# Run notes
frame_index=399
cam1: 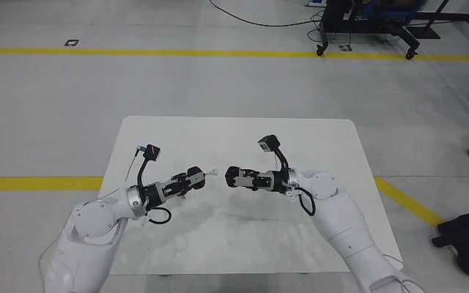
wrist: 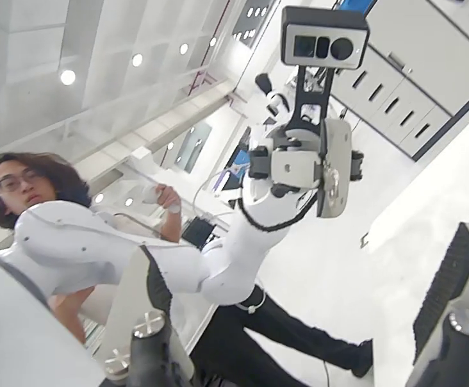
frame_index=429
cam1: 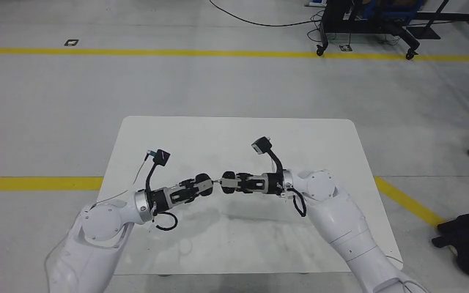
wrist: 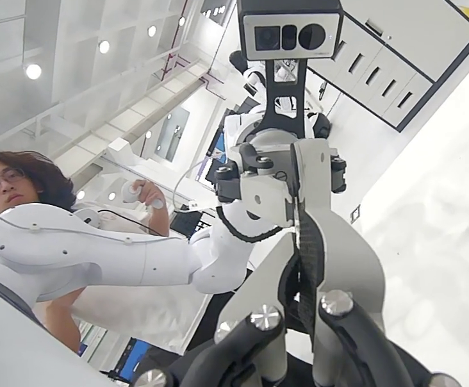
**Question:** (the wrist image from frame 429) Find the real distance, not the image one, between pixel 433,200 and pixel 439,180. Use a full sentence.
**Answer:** A straight line from pixel 433,200 to pixel 439,180 would be 0.03 m long.

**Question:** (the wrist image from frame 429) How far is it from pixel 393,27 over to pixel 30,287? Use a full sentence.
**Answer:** As the crow flies, pixel 393,27 to pixel 30,287 is 2.10 m.

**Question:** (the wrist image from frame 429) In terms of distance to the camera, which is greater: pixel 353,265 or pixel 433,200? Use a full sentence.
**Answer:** Of pixel 353,265 and pixel 433,200, the one sitting further away is pixel 433,200.

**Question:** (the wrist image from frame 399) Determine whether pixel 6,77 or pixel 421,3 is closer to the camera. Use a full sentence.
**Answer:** The nearer to the camera, of pixel 6,77 and pixel 421,3, is pixel 421,3.

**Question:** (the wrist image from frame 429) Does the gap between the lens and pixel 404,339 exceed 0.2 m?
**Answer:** yes

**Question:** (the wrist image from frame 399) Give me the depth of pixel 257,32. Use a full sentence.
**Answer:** From where the picture was taken, pixel 257,32 is about 5.90 m away.

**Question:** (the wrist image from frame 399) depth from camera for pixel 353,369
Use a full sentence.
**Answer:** The distance from the camera to pixel 353,369 comes out to 1.27 m.

